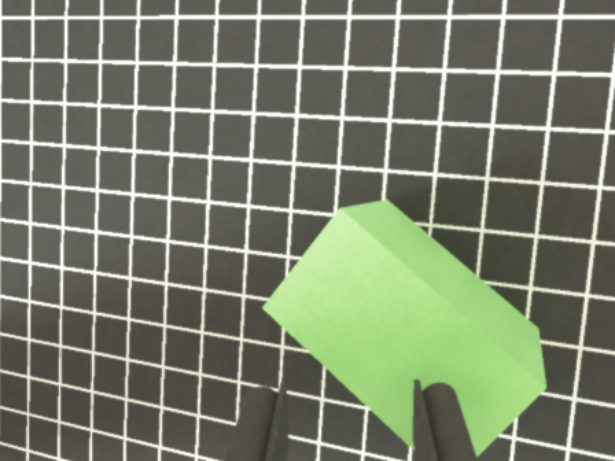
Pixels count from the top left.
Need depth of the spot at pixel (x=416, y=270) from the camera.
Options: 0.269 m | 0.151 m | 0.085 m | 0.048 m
0.151 m
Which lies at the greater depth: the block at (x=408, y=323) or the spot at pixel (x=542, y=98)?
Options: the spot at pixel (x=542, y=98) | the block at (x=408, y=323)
the spot at pixel (x=542, y=98)
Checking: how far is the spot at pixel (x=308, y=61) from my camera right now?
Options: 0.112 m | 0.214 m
0.214 m
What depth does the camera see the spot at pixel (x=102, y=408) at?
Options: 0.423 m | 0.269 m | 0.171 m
0.269 m
